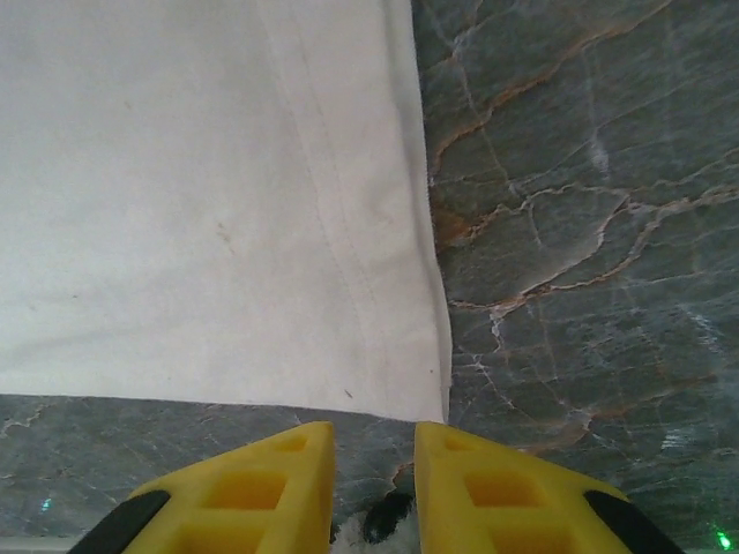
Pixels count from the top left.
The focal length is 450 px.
Operator: Would you say the surface at <226, 332> sits under 16 cm away from the camera? Answer yes or no.
Robot: yes
Operator: Note to self: check how much farther the surface at <611, 360> is from the camera than the surface at <202, 50>.
Robot: 4 cm
Operator: How far does the surface at <226, 332> sit from the surface at <611, 360>?
Robot: 10 cm
Operator: What distance is there between the surface at <202, 50> and the surface at <417, 278>?
Robot: 6 cm
Operator: Is the surface at <417, 278> or the surface at <618, 406> the nearer one?
Robot: the surface at <417, 278>
Operator: The surface at <692, 171> is how far from the camera?
Robot: 8 cm
Operator: how far between the surface at <692, 171> and the surface at <588, 411>
Robot: 8 cm
